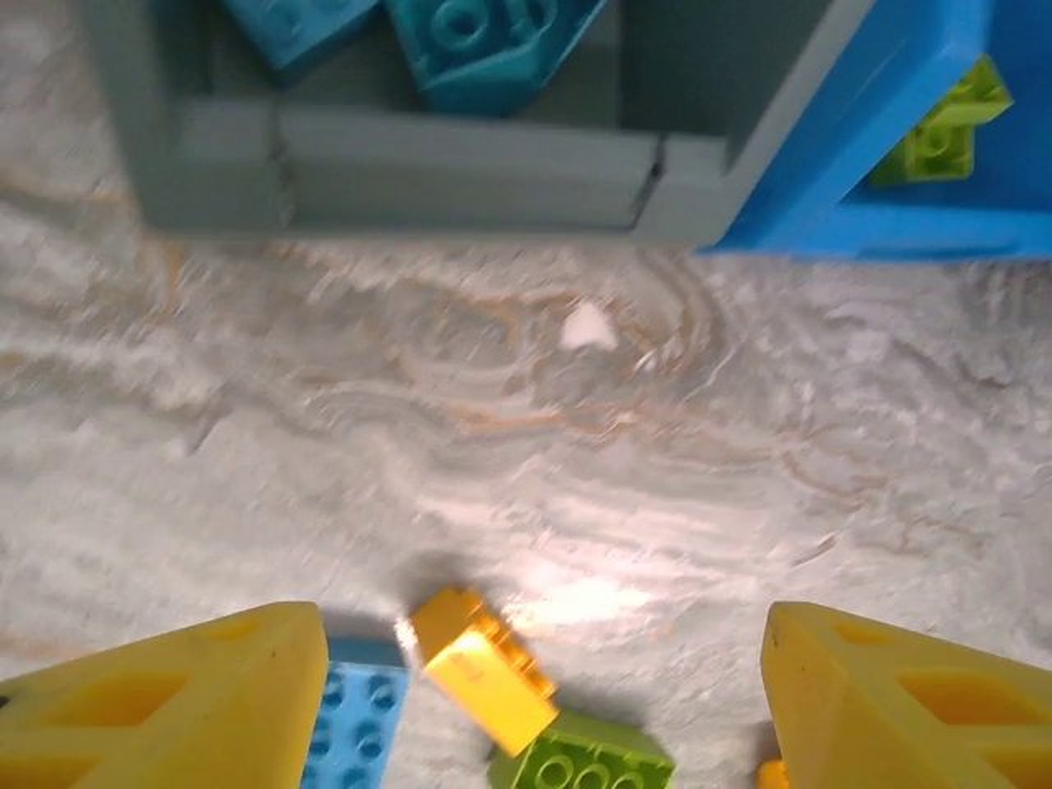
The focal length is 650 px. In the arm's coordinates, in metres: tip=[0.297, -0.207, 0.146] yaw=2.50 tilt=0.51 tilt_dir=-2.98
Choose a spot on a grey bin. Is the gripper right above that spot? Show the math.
Grey bin: at (446, 165)
Where the gripper would land: (402, 468)
Gap right in the picture: about 0.001 m
Gap up in the picture: about 0.083 m
Picture right, in the arm's axes = (cos(yaw), sin(yaw)) = (cos(2.50), sin(2.50)) = (-0.801, 0.598)
Picture up, in the arm's axes = (-sin(yaw), cos(yaw)) = (-0.598, -0.801)
Move = gap right * picture right + gap up * picture up = 0.001 * (-0.801, 0.598) + 0.083 * (-0.598, -0.801) = (-0.050, -0.066) m
New position = tip + move = (0.297, -0.207) + (-0.050, -0.066) = (0.247, -0.273) m
Distance to move = sqrt((-0.050)^2 + (-0.066)^2) = 0.083 m
Lined up (within 0.02 m)? 0.083 >= 0.02, so no
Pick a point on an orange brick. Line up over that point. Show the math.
Orange brick: at (477, 666)
Where the gripper would land: (402, 468)
Gap right in the picture: about 0.017 m
Gap up in the picture: about -0.057 m
Picture right, in the arm's axes = (cos(yaw), sin(yaw)) = (cos(2.50), sin(2.50)) = (-0.801, 0.598)
Picture up, in the arm's axes = (-sin(yaw), cos(yaw)) = (-0.598, -0.801)
Move = gap right * picture right + gap up * picture up = 0.017 * (-0.801, 0.598) + (-0.057) * (-0.598, -0.801) = (0.020, 0.056) m
New position = tip + move = (0.297, -0.207) + (0.020, 0.056) = (0.317, -0.151) m
Distance to move = sqrt(0.020^2 + 0.056^2) = 0.059 m
Lined up before moving (within 0.02 m)? 0.059 >= 0.02, so no
